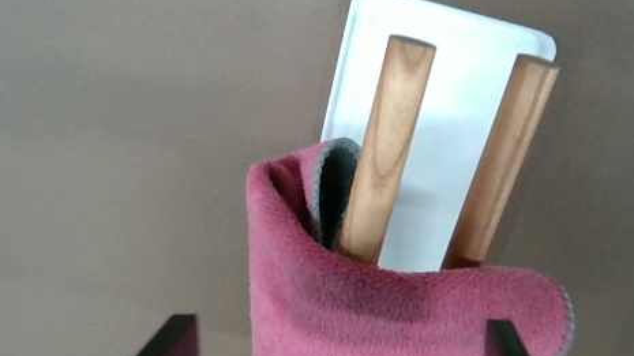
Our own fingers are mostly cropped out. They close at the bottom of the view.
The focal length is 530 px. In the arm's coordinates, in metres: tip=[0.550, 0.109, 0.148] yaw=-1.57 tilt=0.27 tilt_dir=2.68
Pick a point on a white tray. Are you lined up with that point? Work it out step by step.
White tray: pixel (477, 47)
Where the gripper would land: (344, 343)
Error right in the picture ≈ 0.047 m
Error up in the picture ≈ 0.074 m
Picture right, in the arm's axes = (cos(yaw), sin(yaw)) = (cos(-1.57), sin(-1.57)) = (0.001, -1.000)
Picture up, in the arm's axes = (-sin(yaw), cos(yaw)) = (1.000, 0.001)
Move = error right × picture right + error up × picture up = 0.047 × (0.001, -1.000) + 0.074 × (1.000, 0.001) = (0.074, -0.047) m
Goal = tip + move = (0.550, 0.109) + (0.074, -0.047) = (0.624, 0.062) m
Distance to move = √(0.074² + (-0.047)²) = 0.088 m
Lined up (within 0.02 m)? 0.088 ≥ 0.02, so no
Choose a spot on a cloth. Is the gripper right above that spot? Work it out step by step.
Cloth: pixel (366, 351)
Where the gripper would land: (344, 343)
Error right in the picture ≈ 0.007 m
Error up in the picture ≈ -0.003 m
Picture right, in the arm's axes = (cos(yaw), sin(yaw)) = (cos(-1.57), sin(-1.57)) = (0.001, -1.000)
Picture up, in the arm's axes = (-sin(yaw), cos(yaw)) = (1.000, 0.001)
Move = error right × picture right + error up × picture up = 0.007 × (0.001, -1.000) + (-0.003) × (1.000, 0.001) = (-0.003, -0.007) m
Goal = tip + move = (0.550, 0.109) + (-0.003, -0.007) = (0.547, 0.102) m
Distance to move = √((-0.003)² + (-0.007)²) = 0.008 m
Lined up (within 0.02 m)? 0.008 < 0.02, so yes
